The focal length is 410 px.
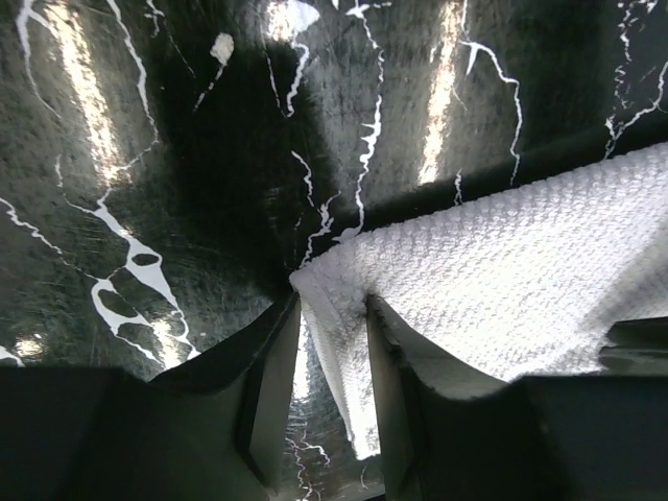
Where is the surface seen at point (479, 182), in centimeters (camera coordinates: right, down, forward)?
(5.2, -2.6, 14.5)

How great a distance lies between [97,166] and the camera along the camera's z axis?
4.17 inches

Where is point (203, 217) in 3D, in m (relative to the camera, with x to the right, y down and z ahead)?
(-0.040, -0.011, 0.123)

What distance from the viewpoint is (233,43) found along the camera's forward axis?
99mm

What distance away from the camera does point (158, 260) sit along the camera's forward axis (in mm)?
126

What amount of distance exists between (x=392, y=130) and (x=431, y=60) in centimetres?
2.2

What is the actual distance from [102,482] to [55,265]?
108mm

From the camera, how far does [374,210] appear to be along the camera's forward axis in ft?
0.46

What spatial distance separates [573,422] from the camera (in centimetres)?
3.2

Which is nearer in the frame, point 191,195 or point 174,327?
point 191,195

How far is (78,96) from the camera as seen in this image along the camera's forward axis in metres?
0.10

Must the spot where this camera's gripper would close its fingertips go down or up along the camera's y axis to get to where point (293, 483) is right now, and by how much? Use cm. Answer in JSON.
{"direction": "down", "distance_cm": 11.1}

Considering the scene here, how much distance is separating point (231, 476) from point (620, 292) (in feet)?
0.66

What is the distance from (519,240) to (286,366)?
10.1cm

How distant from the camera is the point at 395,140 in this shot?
0.415 feet

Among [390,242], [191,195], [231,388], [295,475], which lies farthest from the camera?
[295,475]

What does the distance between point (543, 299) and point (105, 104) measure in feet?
0.58

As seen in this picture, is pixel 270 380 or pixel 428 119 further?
pixel 428 119

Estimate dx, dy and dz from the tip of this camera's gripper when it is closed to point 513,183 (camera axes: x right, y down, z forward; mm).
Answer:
(68, -46, 1)

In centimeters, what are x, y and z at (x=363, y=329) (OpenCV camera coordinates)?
(1.1, 2.9, 15.6)

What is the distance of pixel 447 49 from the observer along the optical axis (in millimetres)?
115

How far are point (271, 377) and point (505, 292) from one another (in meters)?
0.12

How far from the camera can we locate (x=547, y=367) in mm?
209

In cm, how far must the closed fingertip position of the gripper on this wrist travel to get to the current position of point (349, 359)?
2.8

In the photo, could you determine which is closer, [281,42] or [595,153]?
[281,42]

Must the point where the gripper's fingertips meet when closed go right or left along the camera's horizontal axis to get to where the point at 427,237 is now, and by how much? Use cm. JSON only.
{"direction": "right", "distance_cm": 3.4}

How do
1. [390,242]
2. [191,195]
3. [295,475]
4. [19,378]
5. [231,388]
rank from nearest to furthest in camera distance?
1. [19,378]
2. [231,388]
3. [191,195]
4. [390,242]
5. [295,475]
